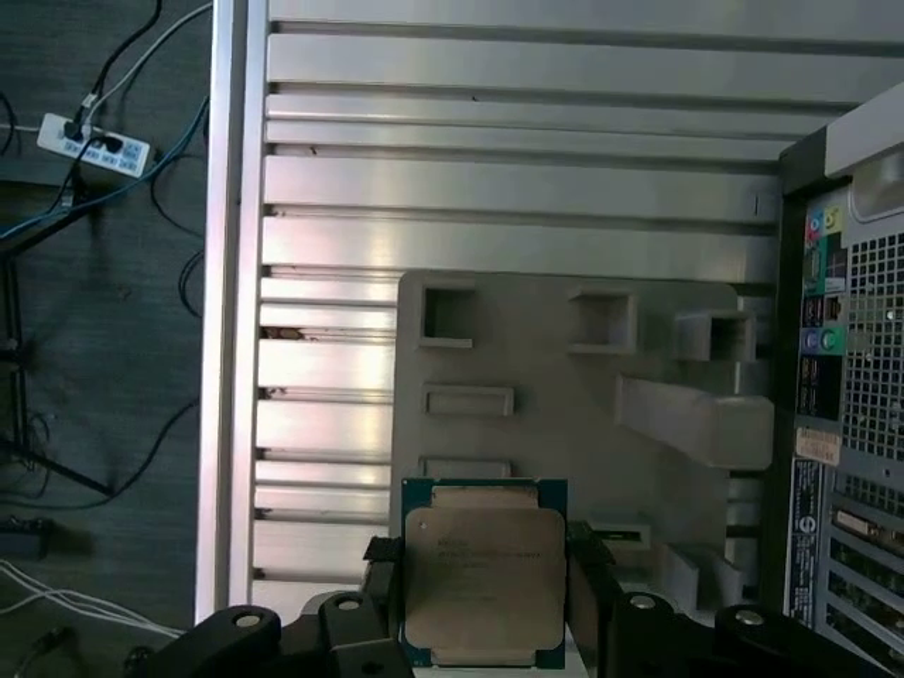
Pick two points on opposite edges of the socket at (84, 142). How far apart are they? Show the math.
True span ≈ 23.1 cm
Edge pixels: (40, 129), (148, 162)
Apparent span = √((148 - 40)² + (162 - 129)²) = 113 px
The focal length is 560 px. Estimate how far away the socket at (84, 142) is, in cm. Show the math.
Depth = focal length · true span / apparent span = 560 · 23.1 / 113 = 114.5 cm
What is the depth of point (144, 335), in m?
1.176
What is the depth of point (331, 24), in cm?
36.0
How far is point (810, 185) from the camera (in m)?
0.320
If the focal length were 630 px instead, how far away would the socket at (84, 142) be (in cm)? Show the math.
Depth = focal length · true span / apparent span = 630 · 23.1 / 113 = 128.8 cm
